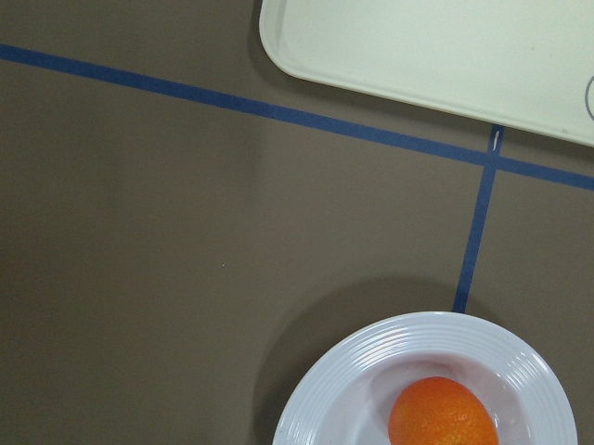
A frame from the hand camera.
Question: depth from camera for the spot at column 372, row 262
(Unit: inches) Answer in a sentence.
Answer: In camera coordinates, the spot at column 372, row 262 has a depth of 12.7 in.

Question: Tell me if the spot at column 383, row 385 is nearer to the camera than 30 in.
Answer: Yep.

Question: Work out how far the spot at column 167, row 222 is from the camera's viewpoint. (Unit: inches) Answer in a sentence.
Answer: The depth of the spot at column 167, row 222 is 12.2 in.

